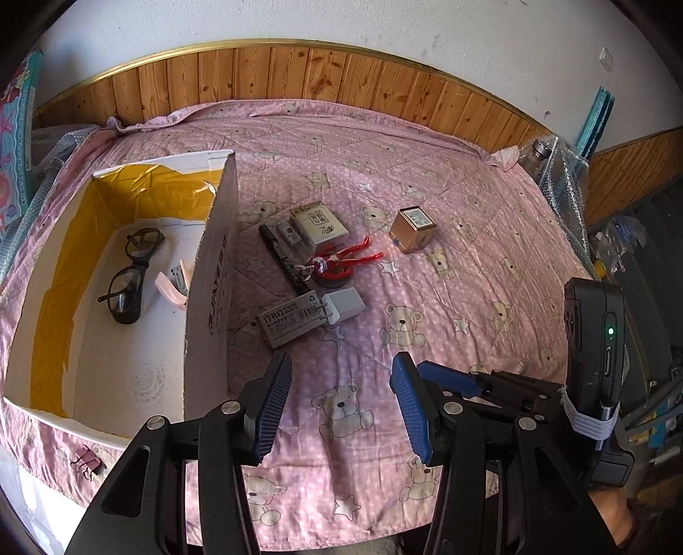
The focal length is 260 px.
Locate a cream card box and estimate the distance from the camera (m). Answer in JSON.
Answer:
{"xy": [318, 224], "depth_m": 0.345}

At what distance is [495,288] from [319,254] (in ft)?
0.954

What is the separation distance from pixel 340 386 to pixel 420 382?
0.179m

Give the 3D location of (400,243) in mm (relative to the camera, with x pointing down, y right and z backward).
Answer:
(-67, 88, -379)

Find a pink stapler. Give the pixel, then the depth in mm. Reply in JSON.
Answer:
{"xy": [172, 288], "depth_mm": 254}

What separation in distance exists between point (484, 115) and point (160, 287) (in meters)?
0.911

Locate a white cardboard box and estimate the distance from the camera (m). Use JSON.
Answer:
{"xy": [211, 273], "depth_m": 0.199}

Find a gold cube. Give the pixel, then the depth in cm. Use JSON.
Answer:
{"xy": [412, 229], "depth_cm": 34.8}

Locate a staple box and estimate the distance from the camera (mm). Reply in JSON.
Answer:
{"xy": [290, 320], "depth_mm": 268}

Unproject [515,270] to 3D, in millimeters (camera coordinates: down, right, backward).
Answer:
(-35, 331, -420)

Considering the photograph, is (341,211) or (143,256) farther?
(341,211)

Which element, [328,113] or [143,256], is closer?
[143,256]

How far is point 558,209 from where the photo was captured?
65.4 cm

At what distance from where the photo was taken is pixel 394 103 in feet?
1.879

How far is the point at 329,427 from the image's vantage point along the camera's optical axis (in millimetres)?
231

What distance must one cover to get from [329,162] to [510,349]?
466 mm

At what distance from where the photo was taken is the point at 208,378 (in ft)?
0.543

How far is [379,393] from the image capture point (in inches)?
10.31

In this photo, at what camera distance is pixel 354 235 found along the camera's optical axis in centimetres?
38.0

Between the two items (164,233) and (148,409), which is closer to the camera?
(148,409)

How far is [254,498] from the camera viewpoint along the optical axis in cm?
17.4

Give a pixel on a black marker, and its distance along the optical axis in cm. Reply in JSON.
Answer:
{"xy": [282, 261], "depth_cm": 32.0}

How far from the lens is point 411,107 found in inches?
23.01
